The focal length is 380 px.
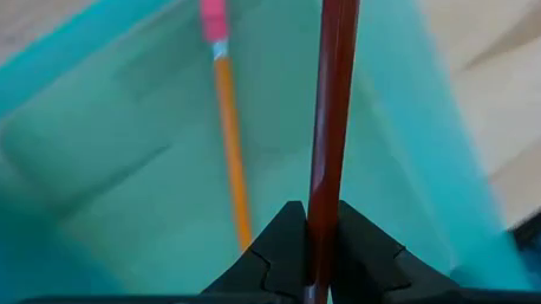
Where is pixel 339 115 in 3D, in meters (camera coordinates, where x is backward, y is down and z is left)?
(-0.078, -0.007, -0.014)

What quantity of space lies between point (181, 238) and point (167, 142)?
56 mm

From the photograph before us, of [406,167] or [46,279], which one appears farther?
[406,167]

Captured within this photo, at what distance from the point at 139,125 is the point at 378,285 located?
0.509 feet

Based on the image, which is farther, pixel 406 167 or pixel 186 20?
pixel 406 167

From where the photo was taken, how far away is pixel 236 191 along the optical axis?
0.208m

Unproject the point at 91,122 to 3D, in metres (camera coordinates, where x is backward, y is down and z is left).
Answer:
(-0.185, -0.014, 0.085)

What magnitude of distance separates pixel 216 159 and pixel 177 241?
0.175ft

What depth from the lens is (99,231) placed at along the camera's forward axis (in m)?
0.204

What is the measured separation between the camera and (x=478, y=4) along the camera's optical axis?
0.644 feet

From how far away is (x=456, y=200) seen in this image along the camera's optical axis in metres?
0.237

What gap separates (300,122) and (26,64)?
0.129 m

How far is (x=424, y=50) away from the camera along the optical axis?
7.87 inches

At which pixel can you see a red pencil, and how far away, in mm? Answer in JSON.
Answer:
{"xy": [334, 69], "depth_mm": 75}

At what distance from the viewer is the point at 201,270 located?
22.1 centimetres

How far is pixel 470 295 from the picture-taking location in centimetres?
3.8

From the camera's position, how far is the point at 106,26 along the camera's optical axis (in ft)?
0.563
